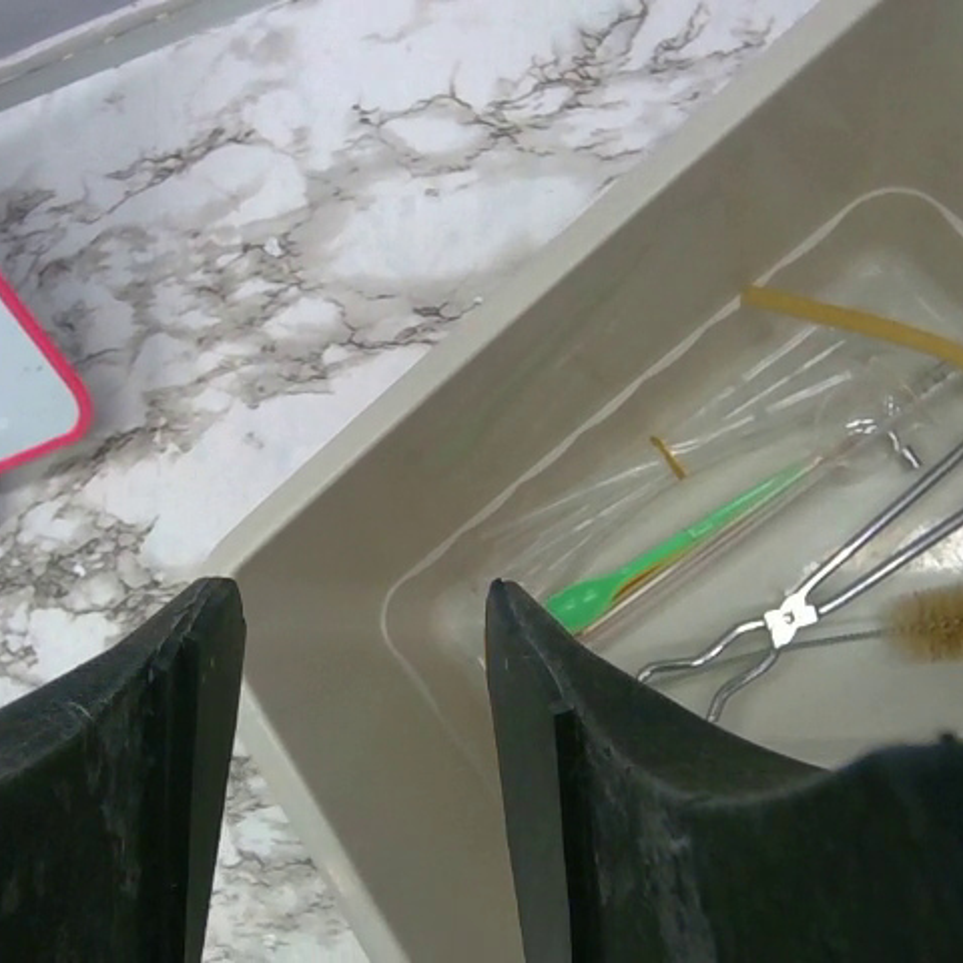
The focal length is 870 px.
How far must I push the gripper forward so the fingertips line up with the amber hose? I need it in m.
0.175
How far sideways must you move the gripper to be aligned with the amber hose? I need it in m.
right by 0.148
